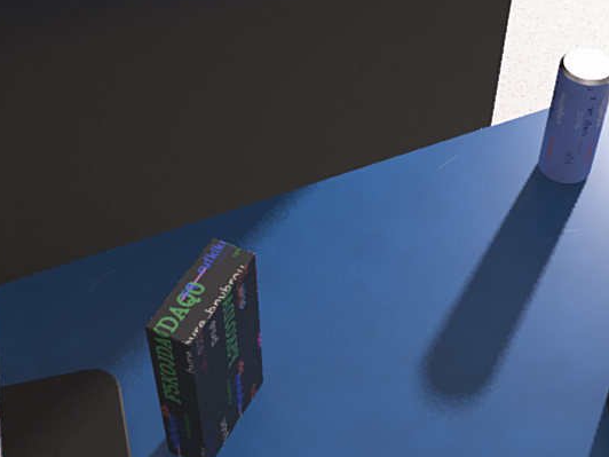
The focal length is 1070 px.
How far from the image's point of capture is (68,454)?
0.847 m

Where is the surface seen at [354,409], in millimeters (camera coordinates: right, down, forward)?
(41, 150, 885)

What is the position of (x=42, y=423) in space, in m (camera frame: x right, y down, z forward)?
(-0.211, 0.157, 0.867)

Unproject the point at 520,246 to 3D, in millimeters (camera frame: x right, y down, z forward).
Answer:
(204, 17, 1006)

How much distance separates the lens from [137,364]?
36.11 inches

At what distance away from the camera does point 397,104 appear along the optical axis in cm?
136.9

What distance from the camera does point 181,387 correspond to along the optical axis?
2.538 feet

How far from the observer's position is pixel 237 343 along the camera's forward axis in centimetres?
81.2

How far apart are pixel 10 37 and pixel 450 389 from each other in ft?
1.807

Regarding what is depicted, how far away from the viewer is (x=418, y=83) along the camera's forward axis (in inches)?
53.45

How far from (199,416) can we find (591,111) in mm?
467

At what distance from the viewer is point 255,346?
854 millimetres

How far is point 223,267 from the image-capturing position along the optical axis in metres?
0.773

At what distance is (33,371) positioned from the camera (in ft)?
2.997

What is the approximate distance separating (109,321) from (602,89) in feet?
1.615
